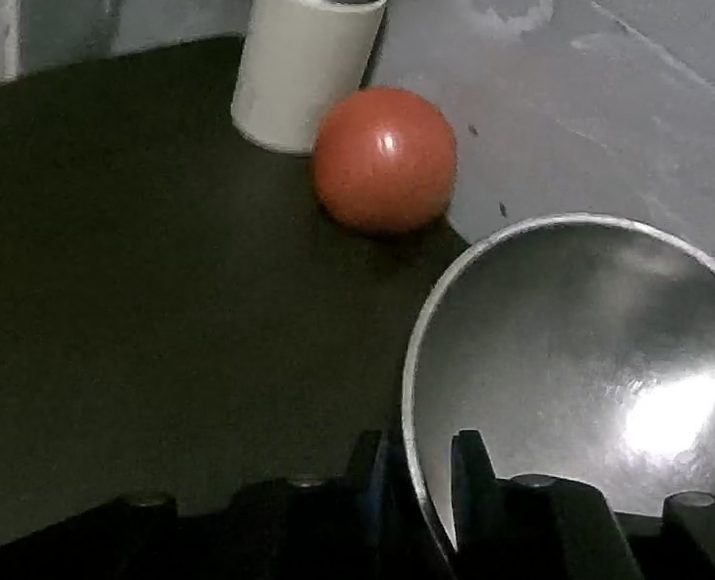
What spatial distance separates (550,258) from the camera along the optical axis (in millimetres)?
190

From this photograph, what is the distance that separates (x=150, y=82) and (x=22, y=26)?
1.027 ft

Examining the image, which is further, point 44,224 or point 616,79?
point 44,224

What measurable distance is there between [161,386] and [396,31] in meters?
0.21

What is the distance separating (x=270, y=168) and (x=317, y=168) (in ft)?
0.16

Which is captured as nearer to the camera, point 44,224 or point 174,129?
point 44,224

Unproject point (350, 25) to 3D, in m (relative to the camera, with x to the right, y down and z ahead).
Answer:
(-0.005, -0.129, 0.340)

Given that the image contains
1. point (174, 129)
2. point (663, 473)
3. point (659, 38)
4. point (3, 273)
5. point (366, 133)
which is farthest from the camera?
point (174, 129)

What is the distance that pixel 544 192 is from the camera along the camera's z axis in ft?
1.07

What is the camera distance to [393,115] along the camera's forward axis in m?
0.32

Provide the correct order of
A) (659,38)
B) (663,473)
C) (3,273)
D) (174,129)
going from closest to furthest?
(663,473) → (659,38) → (3,273) → (174,129)

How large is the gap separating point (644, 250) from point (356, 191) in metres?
0.16

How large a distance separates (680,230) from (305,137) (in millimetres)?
194

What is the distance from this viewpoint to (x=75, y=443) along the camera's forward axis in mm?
248

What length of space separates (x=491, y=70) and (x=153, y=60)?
20.0cm

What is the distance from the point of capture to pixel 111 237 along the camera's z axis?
314mm

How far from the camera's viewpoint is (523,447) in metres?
0.18

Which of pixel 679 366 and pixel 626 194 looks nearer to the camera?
pixel 679 366

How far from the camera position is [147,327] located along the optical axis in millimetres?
289

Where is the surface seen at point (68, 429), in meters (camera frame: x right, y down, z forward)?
(-0.107, 0.051, 0.250)

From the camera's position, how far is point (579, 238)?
0.629ft

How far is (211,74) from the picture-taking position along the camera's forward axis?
408 mm

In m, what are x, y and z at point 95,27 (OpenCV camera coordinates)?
(-0.258, -0.250, 0.646)
